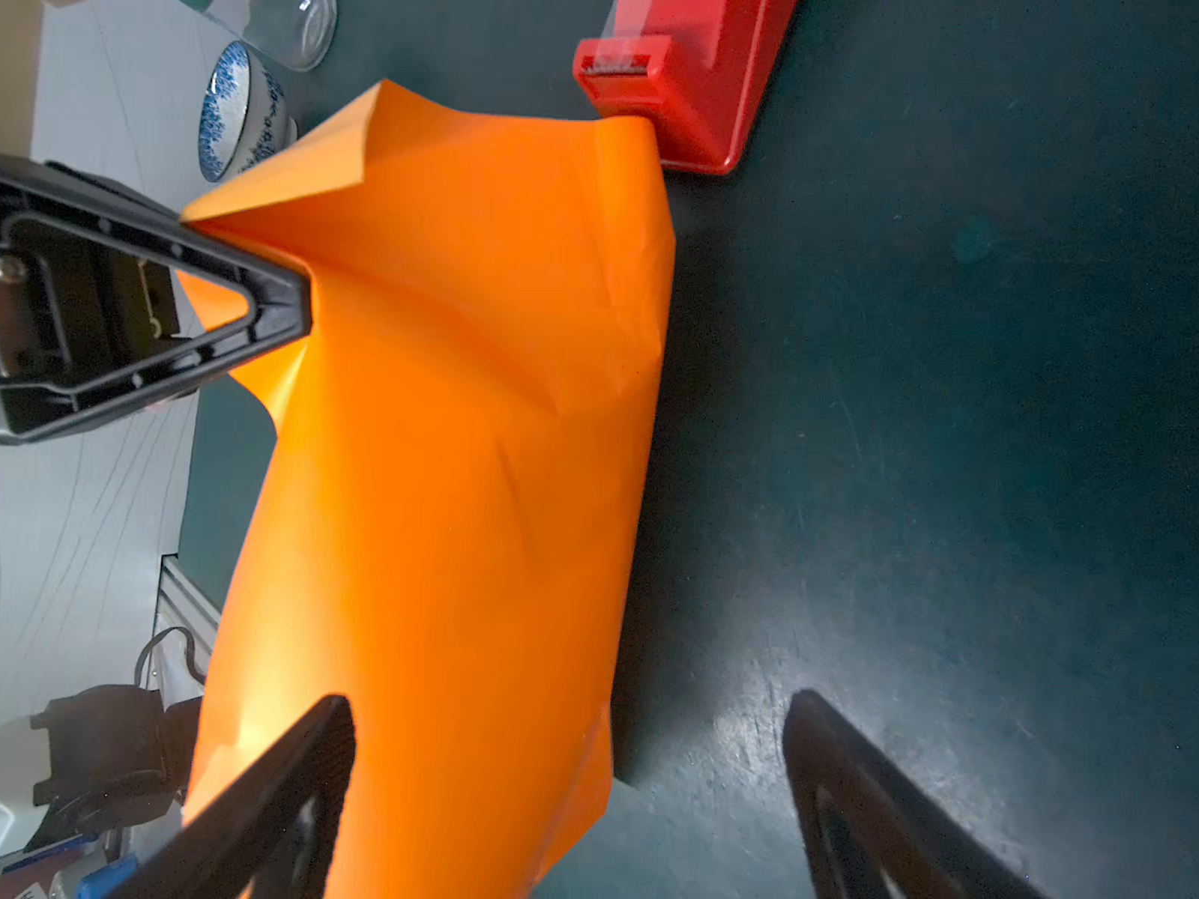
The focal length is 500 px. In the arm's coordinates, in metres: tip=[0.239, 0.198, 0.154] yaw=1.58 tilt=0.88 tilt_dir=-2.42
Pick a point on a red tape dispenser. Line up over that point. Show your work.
Red tape dispenser: at (676, 67)
Where the gripper would land: (772, 608)
Offset right in the image: about -0.001 m
Offset up in the image: about 0.185 m
Image right, in the arm's axes = (cos(yaw), sin(yaw)) = (cos(1.58), sin(1.58)) = (-0.009, 1.000)
Image up, in the arm's axes = (-sin(yaw), cos(yaw)) = (-1.000, -0.009)
Move = offset right * image right + offset up * image up = -0.001 * (-0.009, 1.000) + 0.185 * (-1.000, -0.009) = (-0.185, -0.003) m
Goal = tip + move = (0.239, 0.198) + (-0.185, -0.003) = (0.054, 0.195) m
Length of the move = sqrt((-0.185)^2 + (-0.003)^2) = 0.185 m
Already lined up (within 0.02 m)? 0.185 >= 0.02, so no
